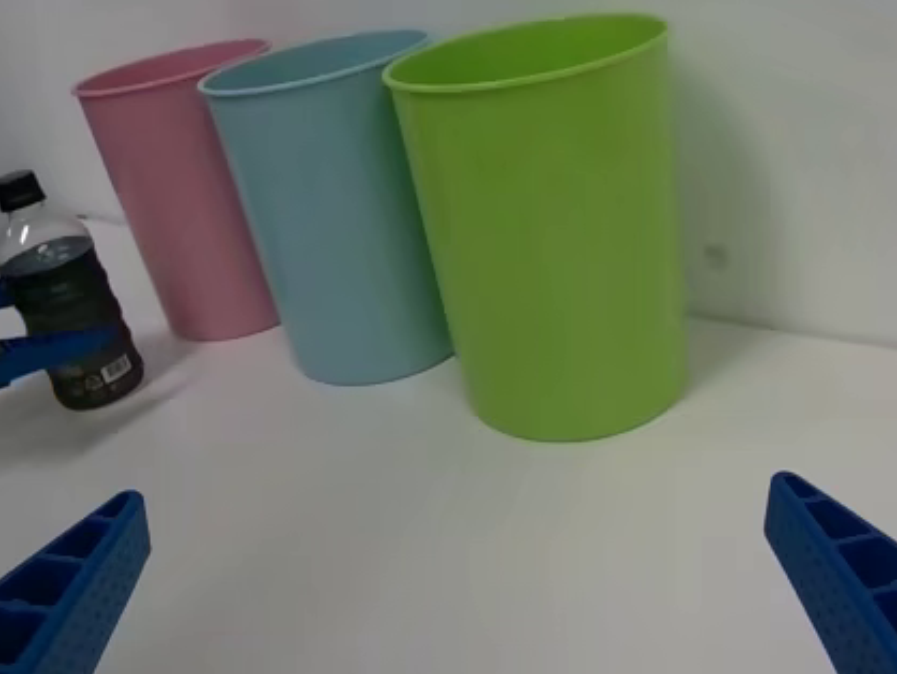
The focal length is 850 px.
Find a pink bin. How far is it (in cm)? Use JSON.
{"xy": [162, 149], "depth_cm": 62.9}
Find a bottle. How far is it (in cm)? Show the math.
Pixel: (54, 273)
Edge pixels: (11, 175), (106, 402)
Size in the image = √((106 − 11)² + (402 − 175)²) = 246 px
True size ≈ 18.3 cm
Depth = focal length × true size ÷ size in the image = 850 × 18.3 ÷ 246 = 63.2 cm
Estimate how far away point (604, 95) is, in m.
0.41
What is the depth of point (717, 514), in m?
0.43
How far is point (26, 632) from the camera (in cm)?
11.6
